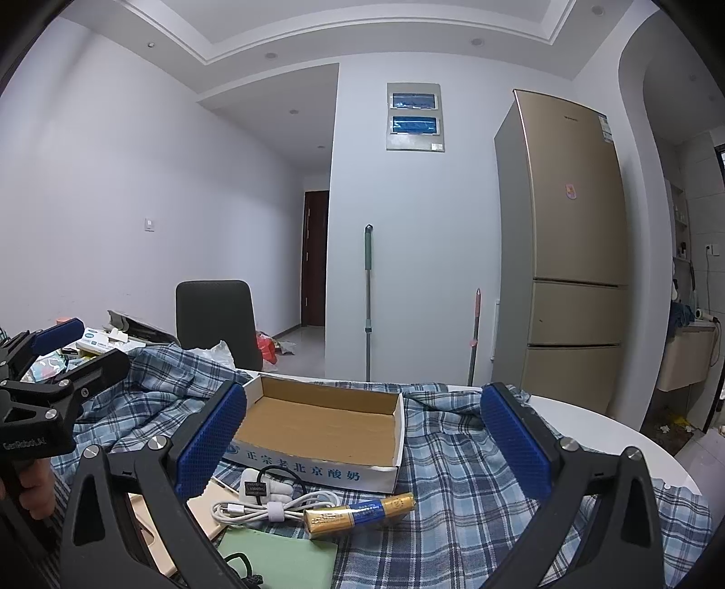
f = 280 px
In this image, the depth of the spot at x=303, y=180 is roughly 4.1 metres.
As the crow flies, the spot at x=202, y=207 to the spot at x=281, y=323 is 2.1 metres.
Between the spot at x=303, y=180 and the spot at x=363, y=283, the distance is 3.4 metres.
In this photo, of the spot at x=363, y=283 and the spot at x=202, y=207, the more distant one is the spot at x=202, y=207.
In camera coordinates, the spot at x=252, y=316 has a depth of 1.2 metres.
